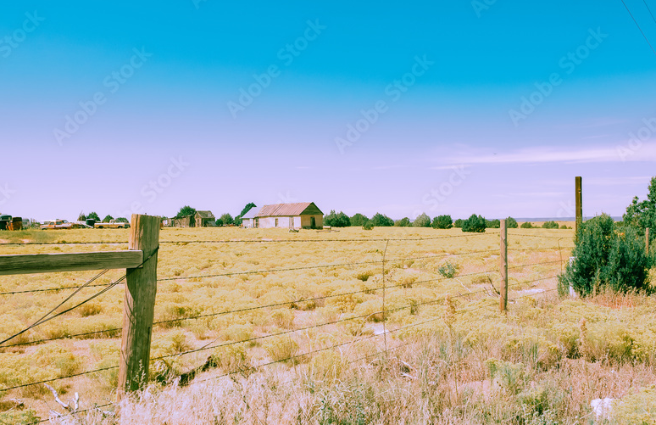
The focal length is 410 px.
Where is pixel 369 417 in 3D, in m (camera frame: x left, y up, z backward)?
(-0.32, -1.54, -3.05)

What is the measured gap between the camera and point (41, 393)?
16.2 ft

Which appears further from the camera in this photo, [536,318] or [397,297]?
[397,297]

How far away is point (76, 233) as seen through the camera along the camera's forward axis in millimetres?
44182

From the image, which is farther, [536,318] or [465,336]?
[536,318]

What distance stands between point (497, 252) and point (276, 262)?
12.5 meters

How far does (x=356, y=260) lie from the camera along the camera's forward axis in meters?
20.2

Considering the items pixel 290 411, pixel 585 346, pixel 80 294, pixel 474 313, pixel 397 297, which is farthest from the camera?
pixel 80 294

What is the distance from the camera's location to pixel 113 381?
194 inches

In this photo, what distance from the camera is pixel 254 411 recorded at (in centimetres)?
288

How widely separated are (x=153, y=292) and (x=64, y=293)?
482 inches

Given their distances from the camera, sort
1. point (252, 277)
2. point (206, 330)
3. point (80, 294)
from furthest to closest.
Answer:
point (252, 277) > point (80, 294) > point (206, 330)

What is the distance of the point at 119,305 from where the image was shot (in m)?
10.5

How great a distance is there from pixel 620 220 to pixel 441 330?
18517mm

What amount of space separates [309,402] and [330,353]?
5.75 ft

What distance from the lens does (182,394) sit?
327 centimetres

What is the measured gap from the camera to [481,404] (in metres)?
3.22

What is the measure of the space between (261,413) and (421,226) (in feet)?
249

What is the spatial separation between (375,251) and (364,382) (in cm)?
2209

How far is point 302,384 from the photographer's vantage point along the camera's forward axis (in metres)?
3.51

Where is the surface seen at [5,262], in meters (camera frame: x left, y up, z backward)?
(1.93, -0.30, -2.46)

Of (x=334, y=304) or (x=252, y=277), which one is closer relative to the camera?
(x=334, y=304)

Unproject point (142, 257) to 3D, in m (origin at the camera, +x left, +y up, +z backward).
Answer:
(1.39, -0.34, -3.09)
